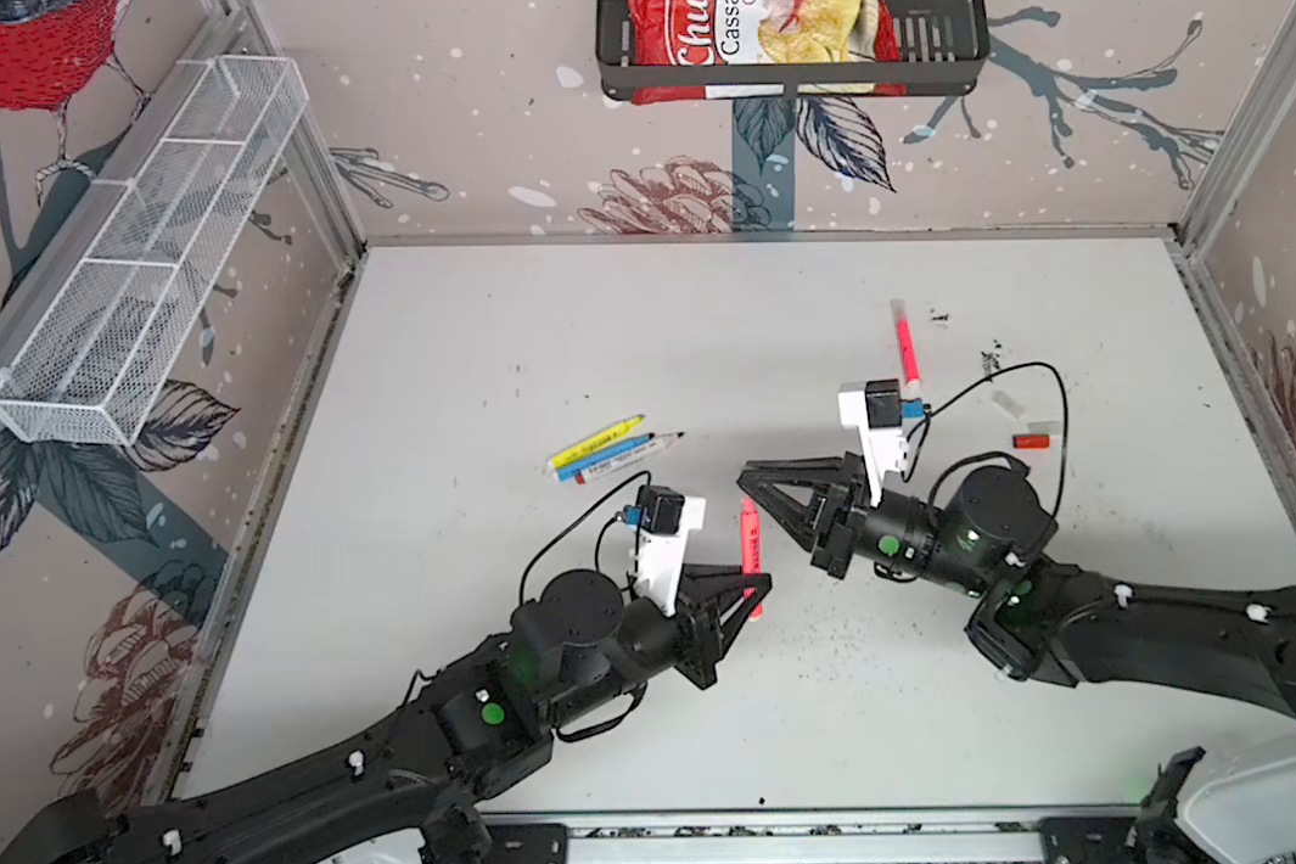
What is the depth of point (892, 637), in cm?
87.4
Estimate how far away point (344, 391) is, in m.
1.09
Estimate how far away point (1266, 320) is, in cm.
111.5
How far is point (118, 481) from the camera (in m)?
0.82
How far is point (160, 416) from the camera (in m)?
0.88
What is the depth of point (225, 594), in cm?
96.7
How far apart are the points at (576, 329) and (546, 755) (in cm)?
60.2
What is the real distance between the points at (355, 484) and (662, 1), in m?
0.63
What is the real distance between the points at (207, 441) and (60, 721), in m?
0.29
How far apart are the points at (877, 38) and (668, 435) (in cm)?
49.1
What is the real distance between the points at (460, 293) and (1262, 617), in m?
0.98
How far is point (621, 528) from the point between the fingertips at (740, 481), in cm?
11.0
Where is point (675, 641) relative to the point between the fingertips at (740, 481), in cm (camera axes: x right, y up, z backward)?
-5.0, -11.1, 5.3
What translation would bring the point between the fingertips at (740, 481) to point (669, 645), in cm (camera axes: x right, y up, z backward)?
-5.4, -11.4, 5.5
